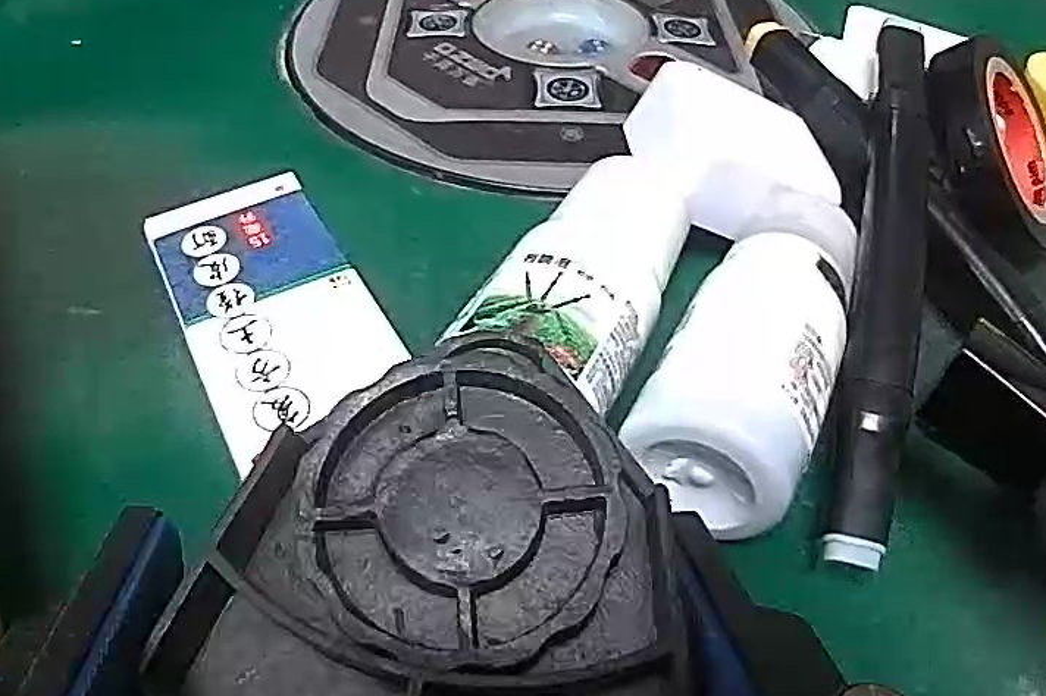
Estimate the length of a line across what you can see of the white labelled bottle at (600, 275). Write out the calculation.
Actual size ≈ 3.0 cm
Endpoints: (522, 238), (658, 303)
Apparent size = √((658 - 522)² + (303 - 238)²) = 151 px
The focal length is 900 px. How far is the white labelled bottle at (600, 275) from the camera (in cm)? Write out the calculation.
Depth = focal length · actual size / apparent size = 900 · 3.0 / 151 = 17.9 cm
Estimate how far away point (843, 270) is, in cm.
17.6
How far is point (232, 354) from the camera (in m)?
0.15
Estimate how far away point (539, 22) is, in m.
0.31
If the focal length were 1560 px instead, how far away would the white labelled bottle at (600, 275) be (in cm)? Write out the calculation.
Depth = focal length · actual size / apparent size = 1560 · 3.0 / 151 = 31.0 cm
